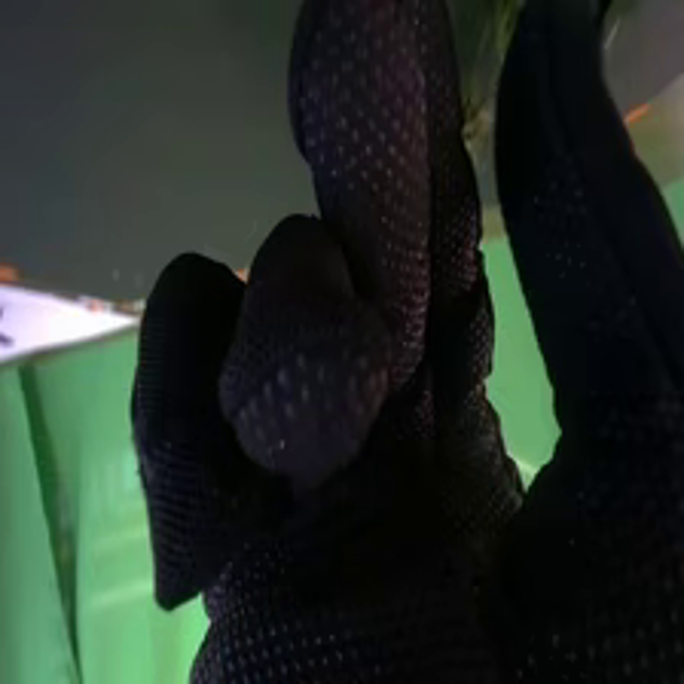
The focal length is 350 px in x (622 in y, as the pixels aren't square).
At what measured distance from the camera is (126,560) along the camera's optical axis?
0.802 m

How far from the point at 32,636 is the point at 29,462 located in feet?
0.736

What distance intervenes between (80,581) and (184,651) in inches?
10.48

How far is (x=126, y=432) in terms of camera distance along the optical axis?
813 mm

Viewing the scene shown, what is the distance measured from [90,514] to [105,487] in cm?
5.0

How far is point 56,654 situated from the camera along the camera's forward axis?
79.3cm

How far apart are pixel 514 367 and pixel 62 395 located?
1.069m

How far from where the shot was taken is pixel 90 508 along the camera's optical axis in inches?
31.83

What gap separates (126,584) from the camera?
798mm

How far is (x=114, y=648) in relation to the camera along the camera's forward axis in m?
0.792

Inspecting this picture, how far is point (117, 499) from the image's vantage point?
0.809m

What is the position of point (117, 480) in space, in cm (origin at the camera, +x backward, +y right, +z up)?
(-81.2, -54.0, -19.0)

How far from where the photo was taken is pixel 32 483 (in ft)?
2.653

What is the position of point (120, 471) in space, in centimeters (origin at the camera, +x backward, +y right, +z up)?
(-81.3, -53.4, -17.7)

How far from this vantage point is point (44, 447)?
2.686 ft

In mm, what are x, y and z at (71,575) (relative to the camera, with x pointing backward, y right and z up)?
(-802, -642, -312)
